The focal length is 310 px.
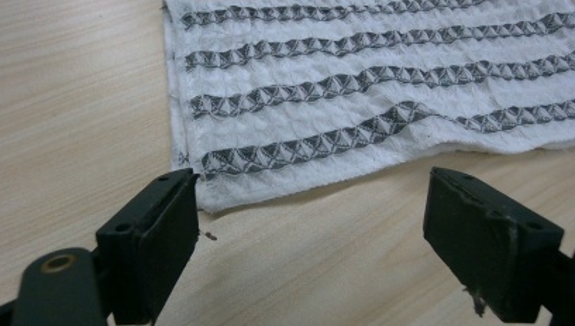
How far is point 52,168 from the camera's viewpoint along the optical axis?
13.5 centimetres

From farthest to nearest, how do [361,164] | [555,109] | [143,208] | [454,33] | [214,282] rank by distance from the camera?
[454,33], [555,109], [361,164], [214,282], [143,208]

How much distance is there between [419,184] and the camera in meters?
0.145

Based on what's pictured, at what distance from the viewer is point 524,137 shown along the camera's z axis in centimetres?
15.5

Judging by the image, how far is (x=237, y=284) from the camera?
117 millimetres

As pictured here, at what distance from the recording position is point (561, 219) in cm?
14.1

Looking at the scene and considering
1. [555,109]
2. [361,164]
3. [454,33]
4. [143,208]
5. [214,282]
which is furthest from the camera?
[454,33]

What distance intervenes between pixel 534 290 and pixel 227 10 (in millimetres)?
204

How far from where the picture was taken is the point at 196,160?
0.465 feet

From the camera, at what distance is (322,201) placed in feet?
0.448

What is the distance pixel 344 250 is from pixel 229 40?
13.8cm

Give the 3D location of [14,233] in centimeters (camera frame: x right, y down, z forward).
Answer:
(-10.7, 2.8, 12.0)

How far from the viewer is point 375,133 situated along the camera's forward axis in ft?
0.494

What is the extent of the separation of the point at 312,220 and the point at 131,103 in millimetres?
109

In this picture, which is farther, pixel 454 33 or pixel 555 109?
pixel 454 33

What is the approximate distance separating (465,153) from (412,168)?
3.2cm

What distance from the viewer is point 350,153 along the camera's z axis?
147mm

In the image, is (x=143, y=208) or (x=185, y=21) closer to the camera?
(x=143, y=208)

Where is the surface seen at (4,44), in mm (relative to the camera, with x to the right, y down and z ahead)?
(-158, -66, 170)

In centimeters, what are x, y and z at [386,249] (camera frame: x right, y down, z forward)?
(4.2, 3.6, 12.8)

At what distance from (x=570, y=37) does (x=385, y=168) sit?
0.169m

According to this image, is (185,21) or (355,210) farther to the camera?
(185,21)

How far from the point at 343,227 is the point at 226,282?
5.3 cm
